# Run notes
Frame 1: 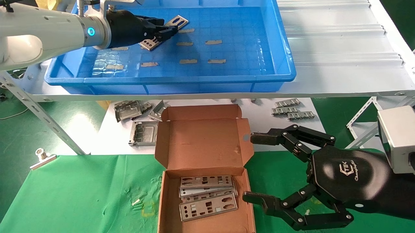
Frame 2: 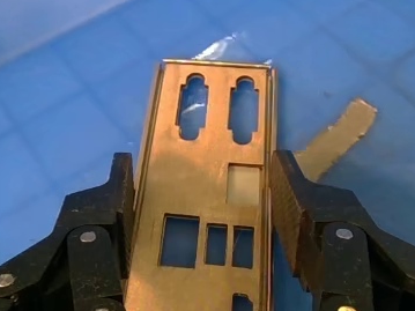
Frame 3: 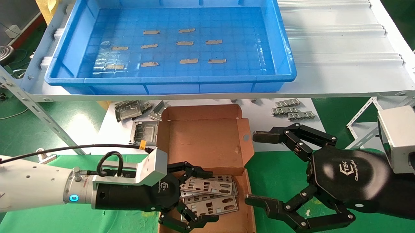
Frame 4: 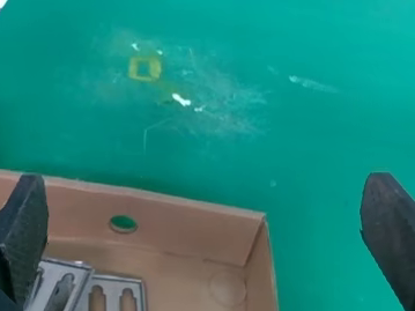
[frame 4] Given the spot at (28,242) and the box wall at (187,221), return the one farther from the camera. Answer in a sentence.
The box wall at (187,221) is further away.
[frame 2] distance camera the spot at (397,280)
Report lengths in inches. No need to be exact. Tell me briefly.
Maybe 4 inches.
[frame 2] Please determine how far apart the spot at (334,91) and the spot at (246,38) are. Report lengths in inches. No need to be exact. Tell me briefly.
About 2 inches, straight-line.
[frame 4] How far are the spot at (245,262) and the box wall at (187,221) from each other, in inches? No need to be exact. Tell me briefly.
roughly 2 inches
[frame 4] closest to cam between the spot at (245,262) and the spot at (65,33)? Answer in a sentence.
It's the spot at (245,262).
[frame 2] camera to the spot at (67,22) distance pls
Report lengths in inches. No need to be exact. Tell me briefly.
Approximately 9 inches.
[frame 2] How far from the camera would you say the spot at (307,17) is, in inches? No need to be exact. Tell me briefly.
Around 10 inches.
